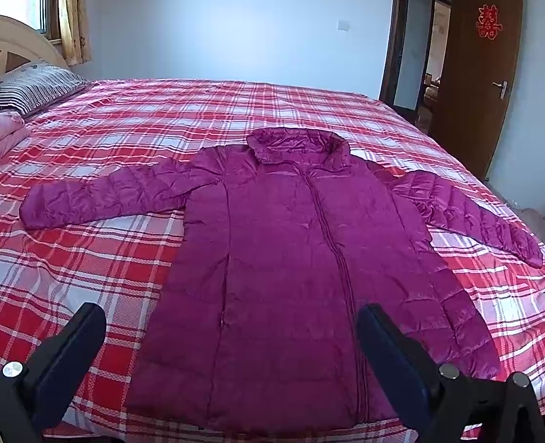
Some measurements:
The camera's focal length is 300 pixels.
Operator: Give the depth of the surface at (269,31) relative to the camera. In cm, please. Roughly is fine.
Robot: 208
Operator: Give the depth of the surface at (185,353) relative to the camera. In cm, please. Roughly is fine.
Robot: 28
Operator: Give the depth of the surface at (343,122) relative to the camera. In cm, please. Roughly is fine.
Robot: 102
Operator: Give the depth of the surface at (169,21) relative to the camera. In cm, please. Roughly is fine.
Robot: 191
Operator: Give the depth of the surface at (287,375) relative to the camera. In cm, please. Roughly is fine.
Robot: 28
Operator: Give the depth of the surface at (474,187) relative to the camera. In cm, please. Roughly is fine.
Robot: 73
